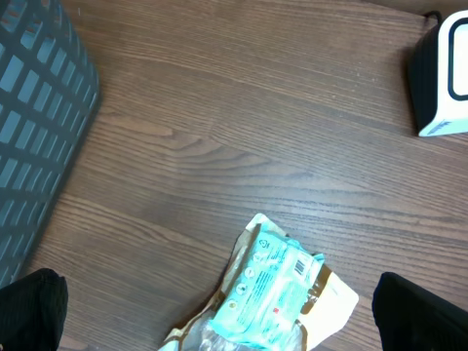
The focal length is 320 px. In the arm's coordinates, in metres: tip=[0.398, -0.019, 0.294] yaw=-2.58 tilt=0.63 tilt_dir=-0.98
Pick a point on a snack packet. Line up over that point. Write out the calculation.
Snack packet: pixel (281, 303)
Going straight down, the gripper lands at: (216, 246)
Gap right in the picture ~ 0.069 m
Gap up in the picture ~ -0.057 m
Picture right, in the arm's axes = (cos(yaw), sin(yaw)) = (cos(-2.58), sin(-2.58)) = (-0.846, -0.533)
Picture up, in the arm's axes = (-sin(yaw), cos(yaw)) = (0.533, -0.846)
Move = gap right * picture right + gap up * picture up = 0.069 * (-0.846, -0.533) + (-0.057) * (0.533, -0.846) = (-0.089, 0.011) m
Goal = tip + move = (0.398, -0.019) + (-0.089, 0.011) = (0.309, -0.008) m
Length of the move = sqrt((-0.089)**2 + 0.011**2) = 0.090 m
Lined up already (within 0.02 m)? 0.090 >= 0.02, so no
